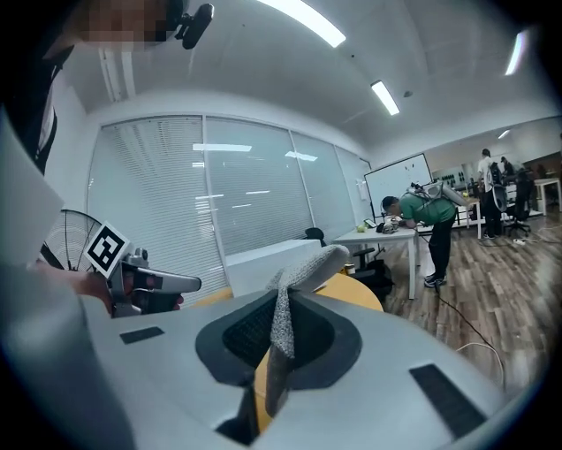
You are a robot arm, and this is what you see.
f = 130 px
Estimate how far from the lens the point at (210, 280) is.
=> Around 37.1 in.
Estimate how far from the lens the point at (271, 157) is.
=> Around 56.0 in.
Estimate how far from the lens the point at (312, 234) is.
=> Around 53.1 in.
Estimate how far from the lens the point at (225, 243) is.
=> Around 41.6 in.
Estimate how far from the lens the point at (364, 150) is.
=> Around 126.2 in.
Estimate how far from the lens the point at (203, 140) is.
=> Around 40.7 in.
